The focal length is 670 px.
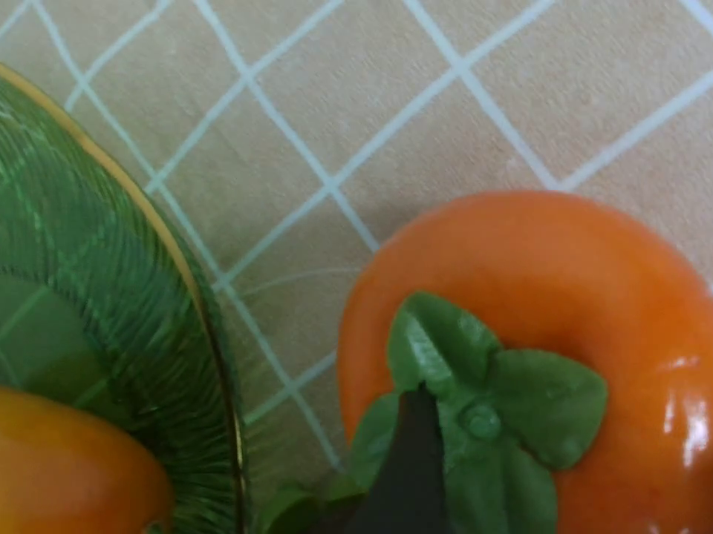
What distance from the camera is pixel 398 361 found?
106 mm

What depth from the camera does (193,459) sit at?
222mm

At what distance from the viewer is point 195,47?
0.692 ft

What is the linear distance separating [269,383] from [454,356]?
0.120 metres

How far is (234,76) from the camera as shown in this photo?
0.206 metres

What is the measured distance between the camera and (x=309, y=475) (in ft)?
0.685

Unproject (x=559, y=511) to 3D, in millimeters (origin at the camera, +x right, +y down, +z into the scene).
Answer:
(28, 34, 93)

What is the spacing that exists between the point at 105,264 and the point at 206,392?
0.059 m

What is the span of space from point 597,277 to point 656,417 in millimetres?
21

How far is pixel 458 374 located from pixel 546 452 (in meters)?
0.017

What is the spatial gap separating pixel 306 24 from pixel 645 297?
5.35 inches

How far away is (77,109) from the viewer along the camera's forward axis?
23.3 centimetres

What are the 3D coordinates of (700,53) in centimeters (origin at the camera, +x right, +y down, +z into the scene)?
(7.8, -4.9, 15.6)

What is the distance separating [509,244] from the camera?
105mm

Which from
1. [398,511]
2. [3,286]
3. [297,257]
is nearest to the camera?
[398,511]

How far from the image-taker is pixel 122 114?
0.225 meters

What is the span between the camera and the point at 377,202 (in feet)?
0.629

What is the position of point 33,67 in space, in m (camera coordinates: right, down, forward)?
(-0.114, -0.071, 0.239)

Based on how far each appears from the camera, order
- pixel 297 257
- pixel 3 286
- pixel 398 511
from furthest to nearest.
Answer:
pixel 3 286 → pixel 297 257 → pixel 398 511

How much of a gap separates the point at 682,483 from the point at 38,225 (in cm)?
22.1

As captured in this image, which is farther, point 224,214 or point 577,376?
point 224,214

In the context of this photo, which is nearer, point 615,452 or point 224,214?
point 615,452

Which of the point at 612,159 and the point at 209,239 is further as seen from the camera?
the point at 209,239
